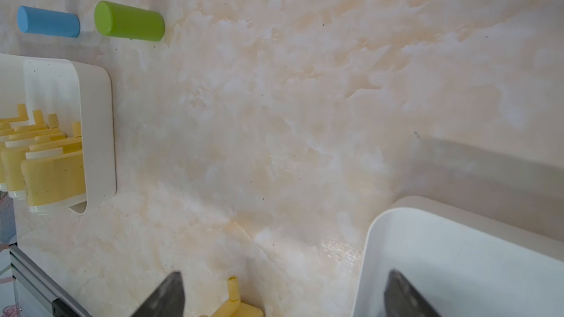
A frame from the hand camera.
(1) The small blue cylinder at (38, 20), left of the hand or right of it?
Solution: Going by the photo, left.
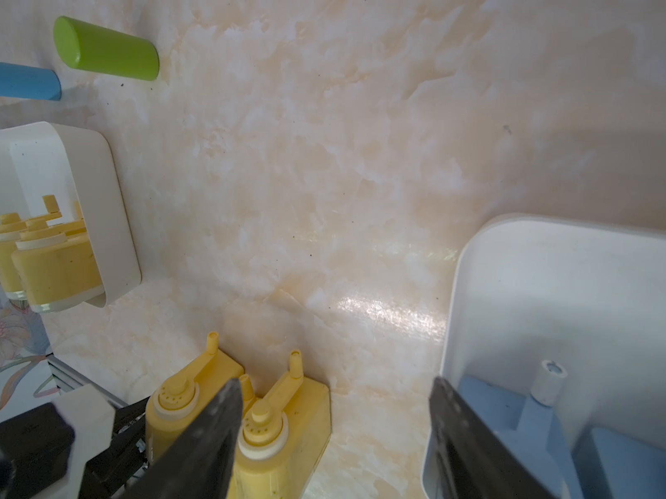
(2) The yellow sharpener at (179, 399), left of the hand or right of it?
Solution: Going by the photo, left.
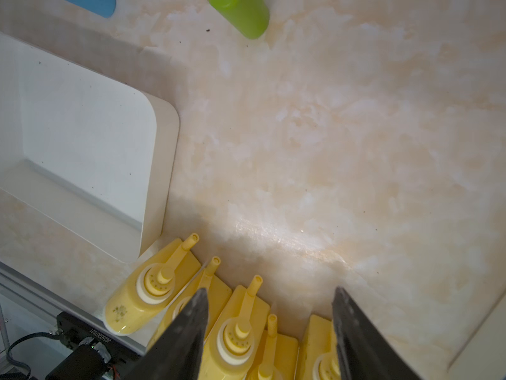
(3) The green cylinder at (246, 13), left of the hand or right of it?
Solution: Going by the photo, left.
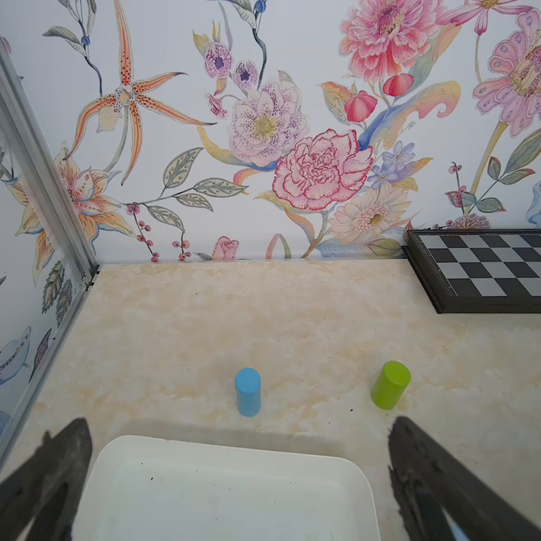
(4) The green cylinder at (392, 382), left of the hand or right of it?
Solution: Going by the photo, right.
